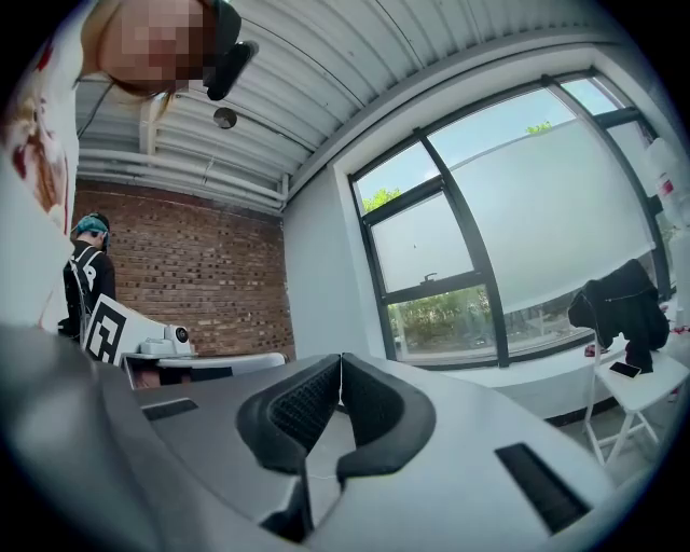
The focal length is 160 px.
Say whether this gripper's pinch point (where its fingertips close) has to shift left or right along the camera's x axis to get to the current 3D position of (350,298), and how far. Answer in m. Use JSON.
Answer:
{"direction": "right", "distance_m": 0.078}

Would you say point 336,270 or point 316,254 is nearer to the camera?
point 336,270

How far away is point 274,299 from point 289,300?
208 millimetres

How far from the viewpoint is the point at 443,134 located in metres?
1.193

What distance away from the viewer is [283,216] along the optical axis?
2.380m

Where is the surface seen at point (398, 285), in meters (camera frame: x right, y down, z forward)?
(0.516, 0.129, 1.463)

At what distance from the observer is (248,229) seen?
1.916m

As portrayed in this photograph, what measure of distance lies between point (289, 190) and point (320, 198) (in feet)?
2.090

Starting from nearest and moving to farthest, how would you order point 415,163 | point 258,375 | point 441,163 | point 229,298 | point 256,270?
point 258,375, point 441,163, point 415,163, point 229,298, point 256,270

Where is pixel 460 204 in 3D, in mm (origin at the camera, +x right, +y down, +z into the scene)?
(925, -525, 1060)

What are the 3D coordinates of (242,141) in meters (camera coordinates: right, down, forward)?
(-1.166, -1.502, 1.410)

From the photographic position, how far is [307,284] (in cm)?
183.4

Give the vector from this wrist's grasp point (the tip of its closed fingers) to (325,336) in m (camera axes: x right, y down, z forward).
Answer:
(-0.173, 0.614, 1.475)

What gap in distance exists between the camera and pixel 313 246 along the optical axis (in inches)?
71.49

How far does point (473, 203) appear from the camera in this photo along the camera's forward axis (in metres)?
1.052

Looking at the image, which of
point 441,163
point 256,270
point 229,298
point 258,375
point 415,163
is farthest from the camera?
point 256,270

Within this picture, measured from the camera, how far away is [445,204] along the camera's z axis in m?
1.199

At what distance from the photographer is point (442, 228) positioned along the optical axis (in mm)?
1217

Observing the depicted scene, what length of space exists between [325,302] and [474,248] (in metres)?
1.389

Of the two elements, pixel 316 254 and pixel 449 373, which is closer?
pixel 449 373

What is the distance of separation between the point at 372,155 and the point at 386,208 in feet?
2.386

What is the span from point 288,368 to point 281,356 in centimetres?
4.9

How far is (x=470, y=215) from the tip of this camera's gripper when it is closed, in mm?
1412

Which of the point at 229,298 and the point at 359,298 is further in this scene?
the point at 229,298

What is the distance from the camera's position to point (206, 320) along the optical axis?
130.0 centimetres

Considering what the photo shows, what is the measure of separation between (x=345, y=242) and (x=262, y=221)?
137.7cm

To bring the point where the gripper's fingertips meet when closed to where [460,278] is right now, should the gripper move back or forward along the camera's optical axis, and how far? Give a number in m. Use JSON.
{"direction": "forward", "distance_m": 0.972}
